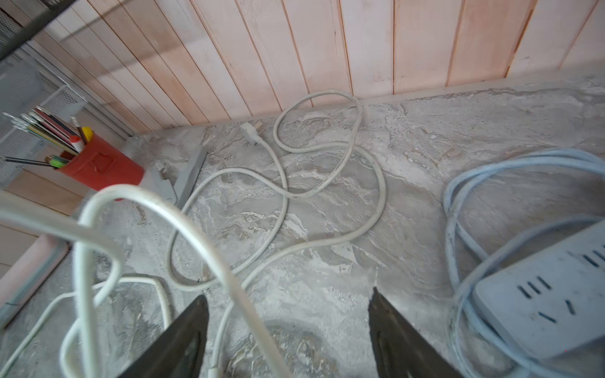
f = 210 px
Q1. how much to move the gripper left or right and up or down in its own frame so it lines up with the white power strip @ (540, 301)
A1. Go 6.2 in right and 1.3 in down.

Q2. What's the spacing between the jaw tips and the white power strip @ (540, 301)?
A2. 6.5 in away.

